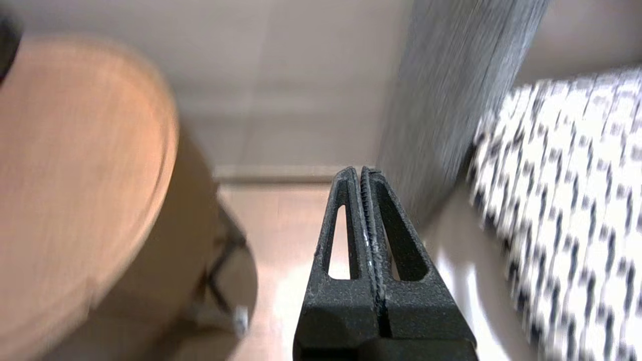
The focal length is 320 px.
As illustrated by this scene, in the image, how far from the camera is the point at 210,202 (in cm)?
42.8

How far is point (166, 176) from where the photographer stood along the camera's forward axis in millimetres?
341

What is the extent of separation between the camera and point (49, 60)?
1.391 ft

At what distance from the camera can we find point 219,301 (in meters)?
0.807

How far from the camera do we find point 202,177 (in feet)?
1.363

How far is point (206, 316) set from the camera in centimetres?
76.7

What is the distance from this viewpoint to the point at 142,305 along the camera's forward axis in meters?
0.323
